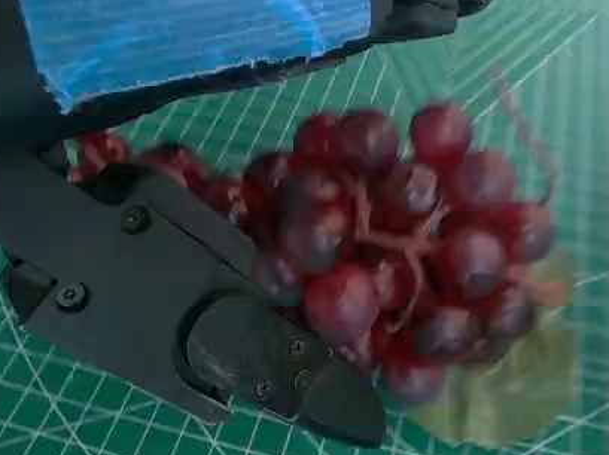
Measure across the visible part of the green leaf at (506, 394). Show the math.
True size ≈ 4.2 cm
Edge pixels: (436, 436), (575, 354)
Size in pixels = √((575 - 436)² + (436 - 354)²) = 161 px
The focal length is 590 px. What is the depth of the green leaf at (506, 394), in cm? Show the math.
Depth = focal length × true size / size in pixels = 590 × 4.2 / 161 = 15.4 cm
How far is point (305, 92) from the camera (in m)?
0.242
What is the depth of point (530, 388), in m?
0.148
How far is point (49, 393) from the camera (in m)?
0.160
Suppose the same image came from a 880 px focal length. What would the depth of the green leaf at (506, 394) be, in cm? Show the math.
Depth = focal length × true size / size in pixels = 880 × 4.2 / 161 = 23.0 cm
